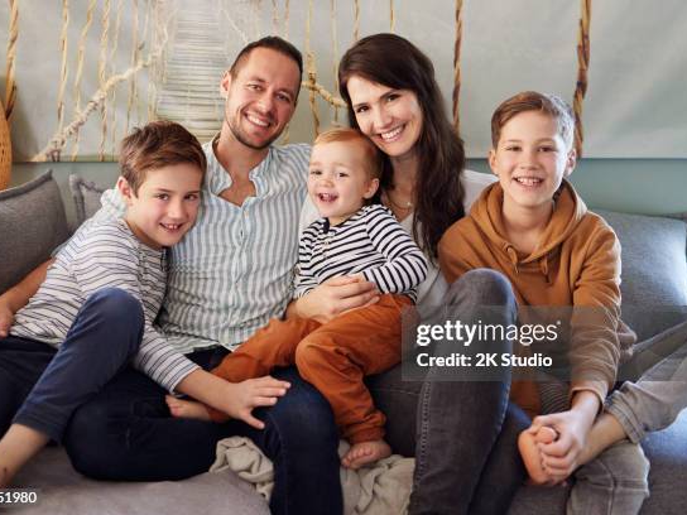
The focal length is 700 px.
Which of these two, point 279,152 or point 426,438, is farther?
point 279,152

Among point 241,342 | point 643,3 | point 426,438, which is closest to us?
point 426,438

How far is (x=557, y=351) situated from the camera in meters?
1.47

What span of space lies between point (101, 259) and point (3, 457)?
17.8 inches

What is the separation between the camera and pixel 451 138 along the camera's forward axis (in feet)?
5.60

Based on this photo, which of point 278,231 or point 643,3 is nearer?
point 278,231

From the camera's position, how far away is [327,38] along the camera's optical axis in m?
2.16

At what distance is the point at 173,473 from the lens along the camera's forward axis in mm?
1304

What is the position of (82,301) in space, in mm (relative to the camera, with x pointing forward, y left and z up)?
(1538, 576, -96)

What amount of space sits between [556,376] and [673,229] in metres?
0.93

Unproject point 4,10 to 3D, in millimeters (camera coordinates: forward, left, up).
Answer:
(2085, 1018, 741)

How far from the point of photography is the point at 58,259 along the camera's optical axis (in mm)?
1631

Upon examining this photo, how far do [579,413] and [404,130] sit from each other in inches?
29.3

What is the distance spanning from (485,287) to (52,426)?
82cm

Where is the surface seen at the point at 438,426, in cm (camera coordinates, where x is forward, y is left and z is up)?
(123, -17, -30)

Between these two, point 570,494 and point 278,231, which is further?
point 278,231

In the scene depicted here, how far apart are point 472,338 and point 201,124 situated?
4.22ft

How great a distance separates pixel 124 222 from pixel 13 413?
47 centimetres

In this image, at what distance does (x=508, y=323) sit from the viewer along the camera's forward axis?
1258 mm

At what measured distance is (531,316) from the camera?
57.7 inches

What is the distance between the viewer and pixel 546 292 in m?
1.51

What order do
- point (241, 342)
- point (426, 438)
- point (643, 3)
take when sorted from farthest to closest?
point (643, 3) → point (241, 342) → point (426, 438)

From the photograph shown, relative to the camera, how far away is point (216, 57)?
2.16 m
